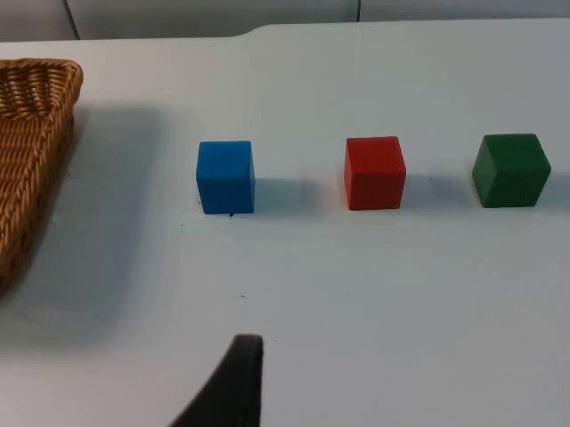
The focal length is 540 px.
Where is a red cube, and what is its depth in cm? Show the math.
Position in the image: (374, 172)
Opposite edges: (373, 137), (376, 209)
Apparent span = √((376 − 373)² + (209 − 137)²) = 72 px
Actual span ≈ 6.9 cm
Distance from the camera = focal length × actual span / apparent span = 540 × 6.9 / 72 = 51.8 cm
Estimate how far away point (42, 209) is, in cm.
52.3
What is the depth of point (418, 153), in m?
0.57
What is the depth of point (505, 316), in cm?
44.4
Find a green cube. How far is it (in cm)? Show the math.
Position in the image: (509, 170)
Opposite edges: (472, 170), (550, 170)
Apparent span = 550 − 472 = 78 px
Actual span ≈ 7.4 cm
Distance from the camera = focal length × actual span / apparent span = 540 × 7.4 / 78 = 51.2 cm
